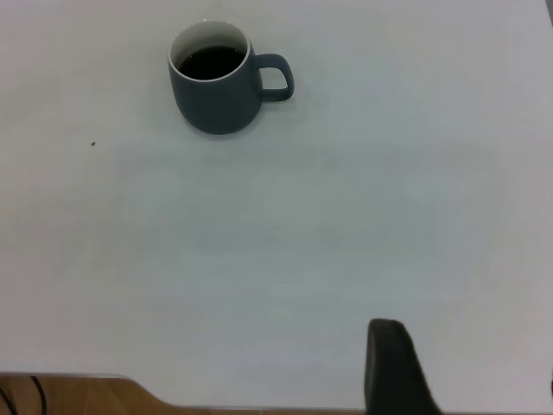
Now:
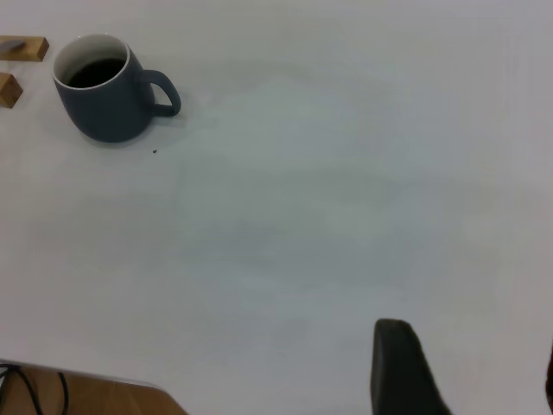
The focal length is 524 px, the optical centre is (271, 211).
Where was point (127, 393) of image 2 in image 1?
[104, 389]
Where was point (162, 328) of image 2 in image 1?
[131, 321]
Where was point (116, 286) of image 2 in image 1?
[79, 286]
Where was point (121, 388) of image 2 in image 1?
[98, 385]
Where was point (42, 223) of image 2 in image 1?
out of view
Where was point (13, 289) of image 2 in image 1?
out of view
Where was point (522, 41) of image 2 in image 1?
out of view
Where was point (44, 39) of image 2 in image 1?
out of view
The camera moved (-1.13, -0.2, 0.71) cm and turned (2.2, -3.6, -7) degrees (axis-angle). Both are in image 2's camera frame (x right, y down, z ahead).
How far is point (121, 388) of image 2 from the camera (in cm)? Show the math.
In image 1: (98, 385)
Lens distortion: small
With the camera's turn undone = (98, 385) rotated by (-2.2, 3.6, 7) degrees = (111, 384)
Parallax in x = 111 - 121 = -10 px
Pixels from centre = 111 - 271 = -160 px
Depth = (focal length * move right - pixels from centre * move ahead) / parallax = (524 * (-1.13) - (-160) * 0.71) / (-10) = (-592.12 - (-113.6)) / (-10) = -478.52 / (-10) = 47.9 cm
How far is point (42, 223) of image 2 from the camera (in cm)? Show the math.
In image 1: out of view, so can't triangulate
Depth ≈ 55.8 cm
